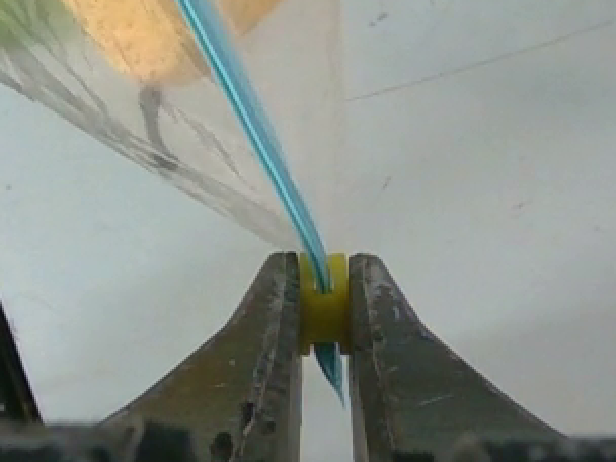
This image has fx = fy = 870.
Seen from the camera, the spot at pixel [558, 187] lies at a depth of 389 mm.
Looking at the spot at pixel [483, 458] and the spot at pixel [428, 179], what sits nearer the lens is the spot at pixel [483, 458].
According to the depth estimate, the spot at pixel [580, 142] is 382 mm from the camera.
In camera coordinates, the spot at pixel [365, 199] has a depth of 382 mm.
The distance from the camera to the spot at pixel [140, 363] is 398 mm.
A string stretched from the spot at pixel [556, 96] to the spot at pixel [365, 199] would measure 95 mm.
